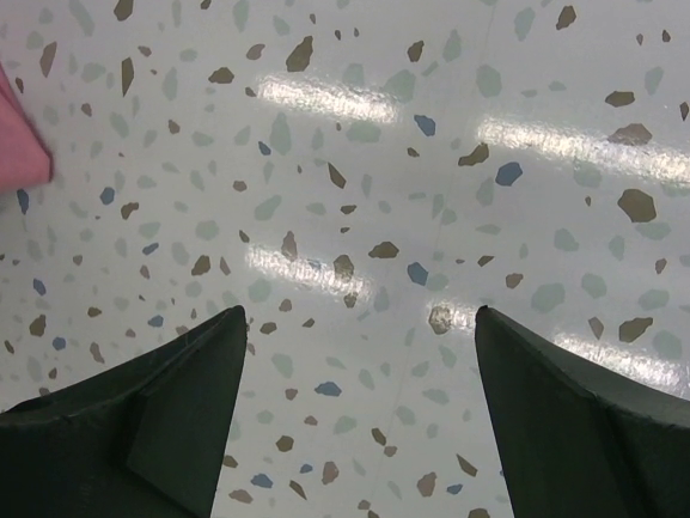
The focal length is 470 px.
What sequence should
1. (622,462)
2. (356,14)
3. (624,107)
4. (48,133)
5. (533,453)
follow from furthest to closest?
(48,133) → (356,14) → (624,107) → (533,453) → (622,462)

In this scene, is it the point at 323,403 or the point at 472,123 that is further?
the point at 323,403

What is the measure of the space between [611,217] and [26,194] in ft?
1.425

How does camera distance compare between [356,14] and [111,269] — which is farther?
[111,269]

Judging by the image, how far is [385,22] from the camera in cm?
27.6

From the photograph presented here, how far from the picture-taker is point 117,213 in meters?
0.367

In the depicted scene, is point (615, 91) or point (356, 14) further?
point (356, 14)

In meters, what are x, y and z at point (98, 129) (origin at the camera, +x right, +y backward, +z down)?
(-0.185, -0.358, -0.097)

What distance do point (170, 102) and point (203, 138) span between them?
0.036m

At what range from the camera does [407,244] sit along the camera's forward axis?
29.7cm

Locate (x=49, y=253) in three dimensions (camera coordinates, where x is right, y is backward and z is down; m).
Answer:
(-0.245, -0.397, -0.005)

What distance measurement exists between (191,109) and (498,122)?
20.5cm

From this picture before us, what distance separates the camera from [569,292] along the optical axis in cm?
27.0

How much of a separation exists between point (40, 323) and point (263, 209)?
0.805 ft

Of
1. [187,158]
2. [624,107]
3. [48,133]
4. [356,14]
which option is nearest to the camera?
[624,107]

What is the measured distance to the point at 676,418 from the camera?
0.059 metres

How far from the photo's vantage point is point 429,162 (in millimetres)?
283

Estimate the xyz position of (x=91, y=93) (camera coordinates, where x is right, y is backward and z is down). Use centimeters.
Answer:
(-18.9, -35.4, -12.3)

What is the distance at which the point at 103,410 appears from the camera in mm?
70

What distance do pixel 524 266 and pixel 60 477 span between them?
0.259 m

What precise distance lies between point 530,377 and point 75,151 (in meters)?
0.383

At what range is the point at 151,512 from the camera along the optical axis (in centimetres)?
8.4

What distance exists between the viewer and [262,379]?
1.150 feet
